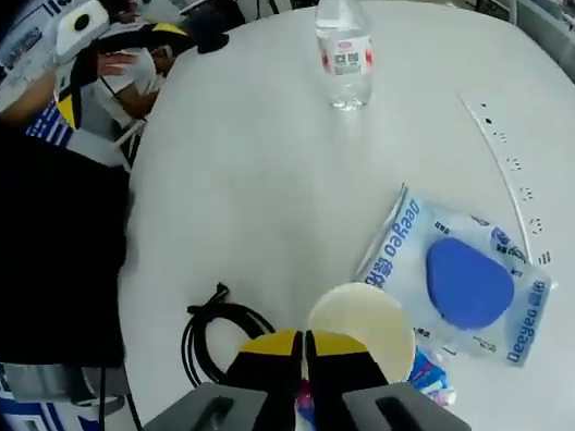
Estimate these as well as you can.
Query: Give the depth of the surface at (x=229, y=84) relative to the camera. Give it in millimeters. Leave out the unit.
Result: 373
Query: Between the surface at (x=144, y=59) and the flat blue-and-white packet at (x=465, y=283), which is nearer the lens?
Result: flat blue-and-white packet at (x=465, y=283)
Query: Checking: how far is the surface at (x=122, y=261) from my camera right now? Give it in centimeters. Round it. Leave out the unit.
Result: 30
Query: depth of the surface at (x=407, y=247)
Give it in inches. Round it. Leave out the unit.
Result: 8
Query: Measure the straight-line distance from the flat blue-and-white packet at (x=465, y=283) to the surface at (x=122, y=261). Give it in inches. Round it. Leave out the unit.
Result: 18
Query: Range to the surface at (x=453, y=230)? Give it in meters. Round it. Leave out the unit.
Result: 0.19
